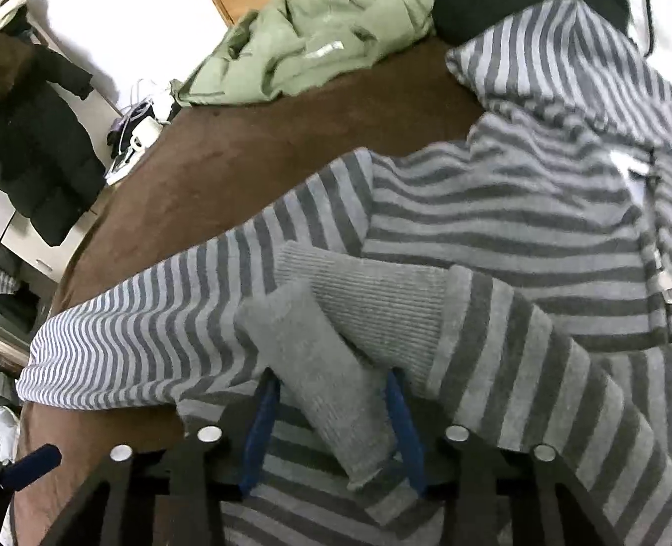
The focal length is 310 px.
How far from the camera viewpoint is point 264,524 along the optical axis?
0.333 ft

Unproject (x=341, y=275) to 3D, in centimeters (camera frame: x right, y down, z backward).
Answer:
(0.2, 0.1, -13.1)

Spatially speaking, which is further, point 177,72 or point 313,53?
point 177,72

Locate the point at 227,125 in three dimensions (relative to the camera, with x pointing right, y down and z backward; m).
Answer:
(-0.143, -0.199, -0.357)

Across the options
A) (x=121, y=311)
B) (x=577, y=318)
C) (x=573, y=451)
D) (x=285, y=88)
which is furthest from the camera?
(x=285, y=88)

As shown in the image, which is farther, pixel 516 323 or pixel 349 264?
pixel 349 264

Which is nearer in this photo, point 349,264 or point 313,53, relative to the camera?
point 349,264

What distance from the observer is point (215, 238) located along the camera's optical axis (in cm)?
22.1

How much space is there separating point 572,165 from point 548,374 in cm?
13.2

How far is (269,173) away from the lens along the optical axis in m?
0.25

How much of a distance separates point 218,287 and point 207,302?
0.01 metres

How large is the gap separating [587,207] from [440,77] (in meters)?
0.21

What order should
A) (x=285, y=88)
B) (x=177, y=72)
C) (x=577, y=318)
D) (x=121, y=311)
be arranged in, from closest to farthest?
(x=577, y=318), (x=121, y=311), (x=285, y=88), (x=177, y=72)

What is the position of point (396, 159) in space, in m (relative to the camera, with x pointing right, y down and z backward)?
(0.042, -0.079, -0.197)

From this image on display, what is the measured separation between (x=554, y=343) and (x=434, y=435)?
57mm

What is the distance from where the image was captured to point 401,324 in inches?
4.43

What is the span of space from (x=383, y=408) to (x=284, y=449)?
4.9cm

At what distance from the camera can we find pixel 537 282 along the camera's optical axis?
0.12 metres

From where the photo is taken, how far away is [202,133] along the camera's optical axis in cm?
37.7

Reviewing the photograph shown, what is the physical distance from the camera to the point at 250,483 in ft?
0.20

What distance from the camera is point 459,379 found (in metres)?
0.10

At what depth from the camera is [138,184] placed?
383mm

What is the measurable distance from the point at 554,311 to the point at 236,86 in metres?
0.43
